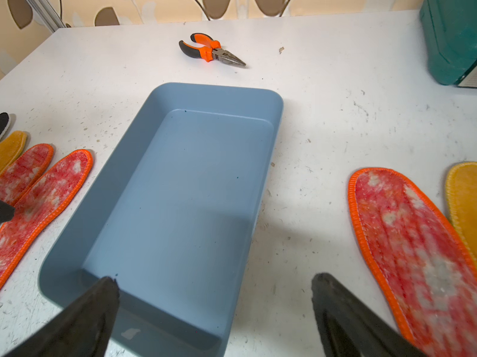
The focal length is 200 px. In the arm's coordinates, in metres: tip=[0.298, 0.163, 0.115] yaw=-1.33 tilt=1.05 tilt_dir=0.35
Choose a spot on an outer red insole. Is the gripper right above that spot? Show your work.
Outer red insole: at (23, 172)
Spot straight below the gripper: (233, 301)
Error right in the picture ≈ -0.321 m
Error up in the picture ≈ 0.161 m
Picture right, in the arm's axes = (cos(yaw), sin(yaw)) = (cos(-1.33), sin(-1.33)) = (0.238, -0.971)
Picture up, in the arm's axes = (-sin(yaw), cos(yaw)) = (0.971, 0.238)
Move = error right × picture right + error up × picture up = -0.321 × (0.238, -0.971) + 0.161 × (0.971, 0.238) = (0.080, 0.350) m
Goal = tip + move = (0.298, 0.163) + (0.080, 0.350) = (0.378, 0.513) m
Distance to move = √(0.080² + 0.350²) = 0.359 m
Lined up (within 0.02 m)? 0.359 ≥ 0.02, so no
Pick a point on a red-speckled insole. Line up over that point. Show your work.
Red-speckled insole: at (46, 198)
Spot straight below the gripper: (233, 301)
Error right in the picture ≈ -0.251 m
Error up in the picture ≈ 0.113 m
Picture right, in the arm's axes = (cos(yaw), sin(yaw)) = (cos(-1.33), sin(-1.33)) = (0.238, -0.971)
Picture up, in the arm's axes = (-sin(yaw), cos(yaw)) = (0.971, 0.238)
Move = error right × picture right + error up × picture up = -0.251 × (0.238, -0.971) + 0.113 × (0.971, 0.238) = (0.050, 0.271) m
Goal = tip + move = (0.298, 0.163) + (0.050, 0.271) = (0.348, 0.434) m
Distance to move = √(0.050² + 0.271²) = 0.276 m
Lined up before the move (within 0.02 m)? 0.276 ≥ 0.02, so no
